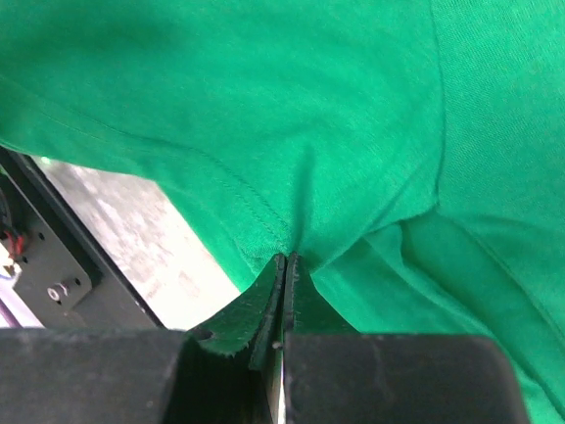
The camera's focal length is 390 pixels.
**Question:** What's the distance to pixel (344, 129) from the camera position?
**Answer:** 14.1 cm

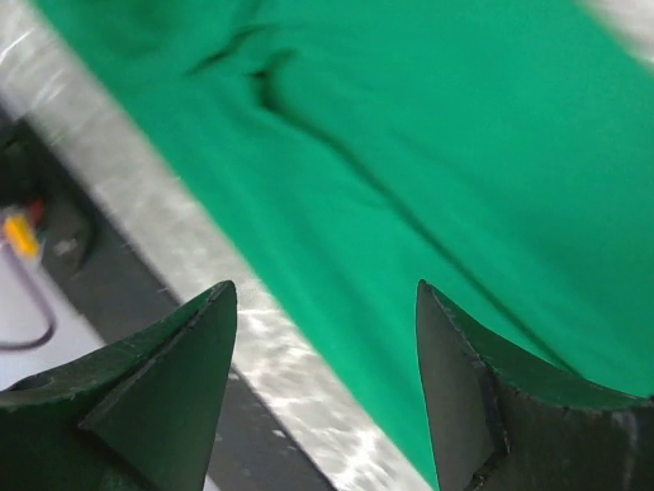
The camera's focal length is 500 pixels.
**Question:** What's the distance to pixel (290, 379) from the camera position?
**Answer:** 33.8 cm

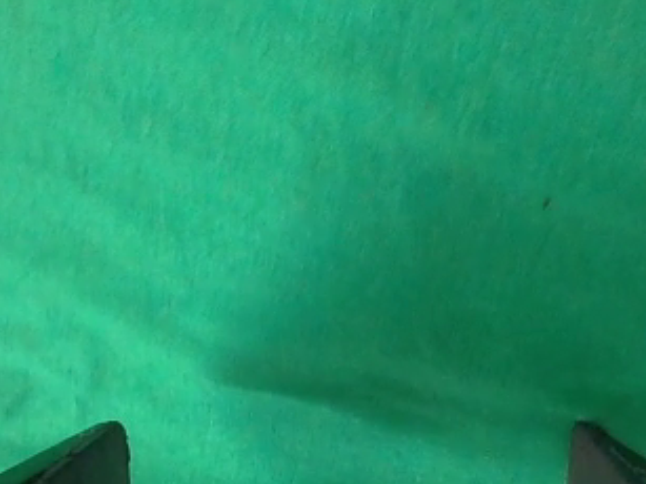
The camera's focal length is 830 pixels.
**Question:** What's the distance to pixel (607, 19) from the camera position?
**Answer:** 11.3 cm

